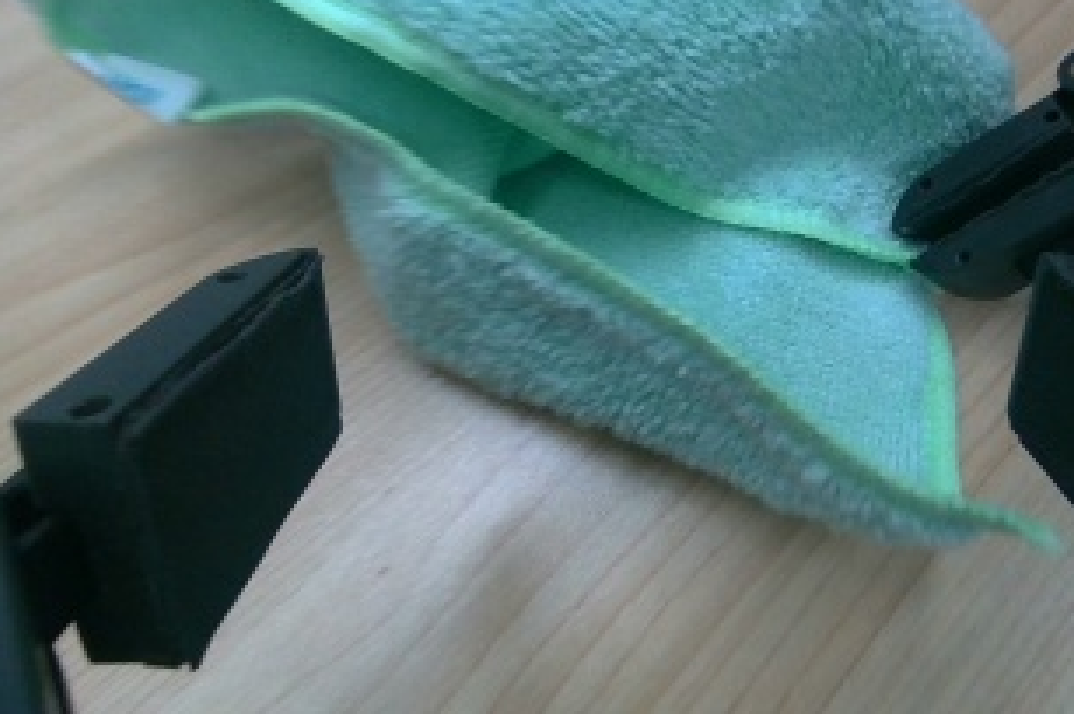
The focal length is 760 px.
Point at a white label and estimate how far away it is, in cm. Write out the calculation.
Location: (166, 92)
Edge pixels: (78, 66), (191, 104)
Apparent span = sqrt((191 - 78)^2 + (104 - 66)^2) = 119 px
Actual span: about 2.6 cm
Depth = focal length * actual span / apparent span = 760 * 2.6 / 119 = 16.6 cm
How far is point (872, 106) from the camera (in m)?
0.168
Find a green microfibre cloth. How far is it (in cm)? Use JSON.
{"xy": [634, 89], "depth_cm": 14.9}
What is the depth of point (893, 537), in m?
0.143
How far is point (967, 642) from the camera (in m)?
0.149
